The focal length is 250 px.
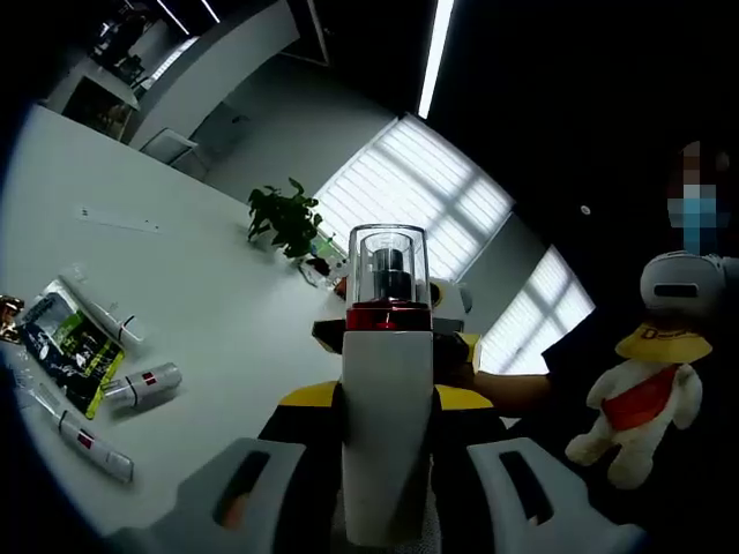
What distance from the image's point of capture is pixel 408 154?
2.577 metres

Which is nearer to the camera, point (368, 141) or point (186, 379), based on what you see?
point (186, 379)

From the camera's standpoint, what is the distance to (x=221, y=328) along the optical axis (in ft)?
1.328

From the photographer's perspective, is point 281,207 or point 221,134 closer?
point 281,207

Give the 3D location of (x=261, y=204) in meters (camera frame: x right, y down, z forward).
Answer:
(-0.507, -0.318, 0.973)

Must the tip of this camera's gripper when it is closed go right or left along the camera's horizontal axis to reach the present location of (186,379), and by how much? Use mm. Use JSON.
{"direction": "left", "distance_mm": 262}

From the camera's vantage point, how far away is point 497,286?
252.2 centimetres

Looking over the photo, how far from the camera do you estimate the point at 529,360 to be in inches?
99.18

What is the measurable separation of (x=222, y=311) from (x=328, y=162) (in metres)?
2.497

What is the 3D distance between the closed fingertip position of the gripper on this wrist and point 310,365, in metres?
0.496

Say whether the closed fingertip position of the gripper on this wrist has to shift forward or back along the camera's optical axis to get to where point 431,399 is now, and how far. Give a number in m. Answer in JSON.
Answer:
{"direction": "back", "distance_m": 0.032}

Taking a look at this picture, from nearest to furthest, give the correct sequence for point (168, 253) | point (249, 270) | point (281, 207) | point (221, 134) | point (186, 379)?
point (186, 379)
point (168, 253)
point (249, 270)
point (281, 207)
point (221, 134)

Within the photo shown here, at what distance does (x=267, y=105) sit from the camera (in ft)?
8.185

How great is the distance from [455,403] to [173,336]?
1.321ft

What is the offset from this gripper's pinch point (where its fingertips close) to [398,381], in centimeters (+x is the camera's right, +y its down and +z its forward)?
(1.2, -0.9, -3.5)

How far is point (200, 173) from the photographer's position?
2487 millimetres

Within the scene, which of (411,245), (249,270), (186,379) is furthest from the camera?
(249,270)

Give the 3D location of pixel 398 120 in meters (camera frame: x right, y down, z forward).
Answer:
(0.293, -1.924, 2.572)

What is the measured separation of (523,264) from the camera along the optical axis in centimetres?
251.1

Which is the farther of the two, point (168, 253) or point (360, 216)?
point (360, 216)

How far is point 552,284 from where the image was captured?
2.497m

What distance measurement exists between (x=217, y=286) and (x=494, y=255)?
267.3cm

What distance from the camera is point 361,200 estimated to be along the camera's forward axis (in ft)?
8.481

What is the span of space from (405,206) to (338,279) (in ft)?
4.153

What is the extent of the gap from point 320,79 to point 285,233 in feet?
9.899

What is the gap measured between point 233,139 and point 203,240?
289.4 cm

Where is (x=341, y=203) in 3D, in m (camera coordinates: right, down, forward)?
(-0.374, -0.796, 2.586)
